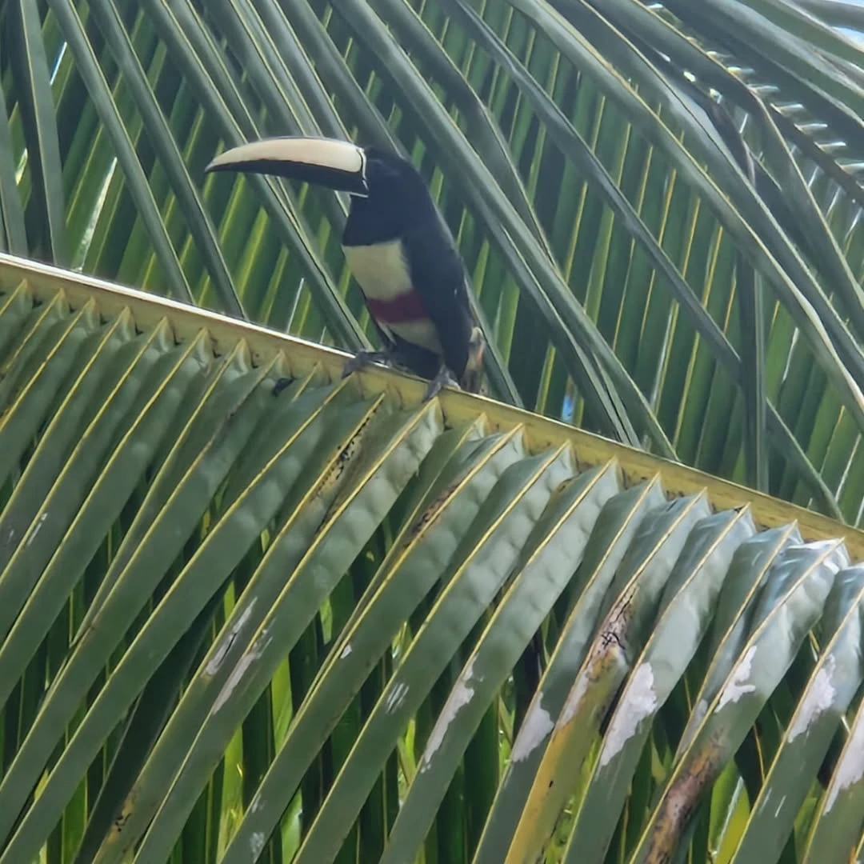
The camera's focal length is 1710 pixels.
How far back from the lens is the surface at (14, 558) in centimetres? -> 75.8
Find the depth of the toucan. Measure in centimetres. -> 122.6
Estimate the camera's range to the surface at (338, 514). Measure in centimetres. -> 76.7
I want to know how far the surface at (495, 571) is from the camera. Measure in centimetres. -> 74.5
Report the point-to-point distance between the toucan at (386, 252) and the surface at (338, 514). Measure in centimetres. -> 48.8
